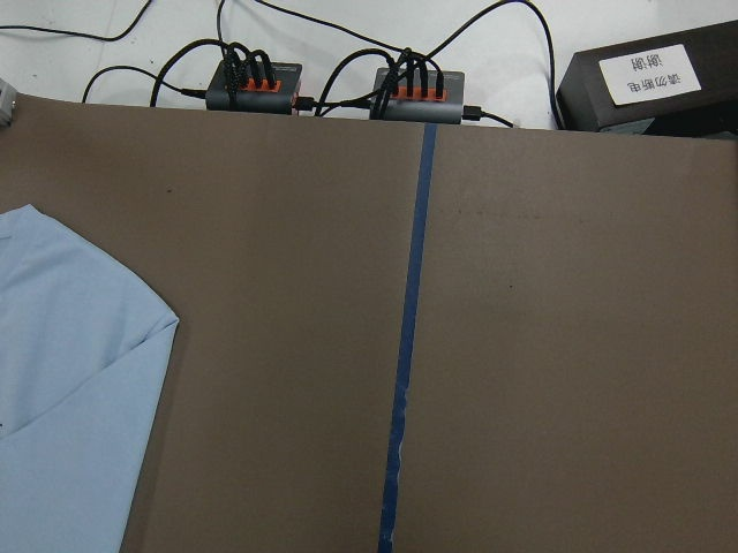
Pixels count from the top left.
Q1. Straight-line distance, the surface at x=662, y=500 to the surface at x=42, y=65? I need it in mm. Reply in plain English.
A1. About 761 mm apart.

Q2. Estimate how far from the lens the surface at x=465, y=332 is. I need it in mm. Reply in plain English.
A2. It's roughly 406 mm from the lens.

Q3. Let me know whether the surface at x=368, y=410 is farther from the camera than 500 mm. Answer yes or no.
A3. No

